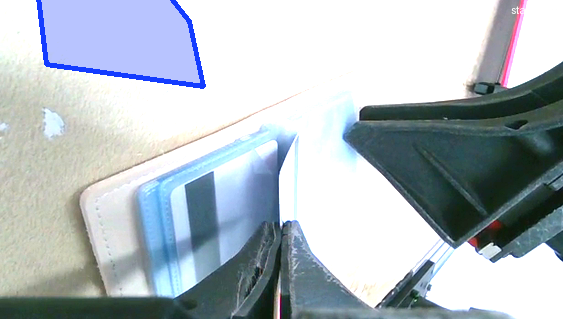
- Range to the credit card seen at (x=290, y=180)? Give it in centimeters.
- 18.2cm.
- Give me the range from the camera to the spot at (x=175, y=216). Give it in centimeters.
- 14.3cm.
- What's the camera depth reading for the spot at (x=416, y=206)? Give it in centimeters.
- 20.2cm.
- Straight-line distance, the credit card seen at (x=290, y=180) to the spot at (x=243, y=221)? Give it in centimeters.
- 2.9cm.
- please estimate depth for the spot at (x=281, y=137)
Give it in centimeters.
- 17.8cm.
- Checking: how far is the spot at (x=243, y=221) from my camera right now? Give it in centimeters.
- 17.2cm.
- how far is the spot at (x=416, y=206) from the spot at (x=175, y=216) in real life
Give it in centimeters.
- 12.3cm.
